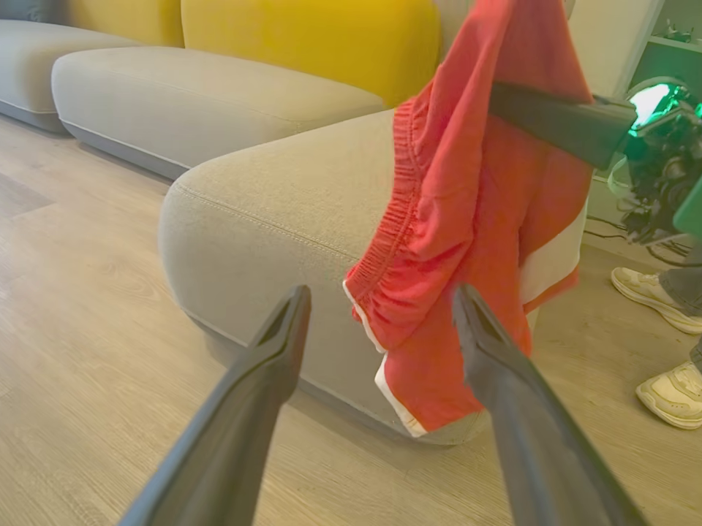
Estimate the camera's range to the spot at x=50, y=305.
approximately 80.0 centimetres
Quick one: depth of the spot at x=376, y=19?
approximately 130.4 centimetres
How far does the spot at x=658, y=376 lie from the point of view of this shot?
approximately 66.9 centimetres
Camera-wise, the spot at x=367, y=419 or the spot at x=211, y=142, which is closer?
the spot at x=367, y=419
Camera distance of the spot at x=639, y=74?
approximately 112.5 centimetres
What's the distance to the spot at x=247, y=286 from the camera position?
approximately 52.9 centimetres
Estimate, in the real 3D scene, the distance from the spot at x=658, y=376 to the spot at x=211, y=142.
approximately 125.8 centimetres
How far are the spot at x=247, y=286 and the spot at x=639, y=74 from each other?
approximately 149.9 centimetres
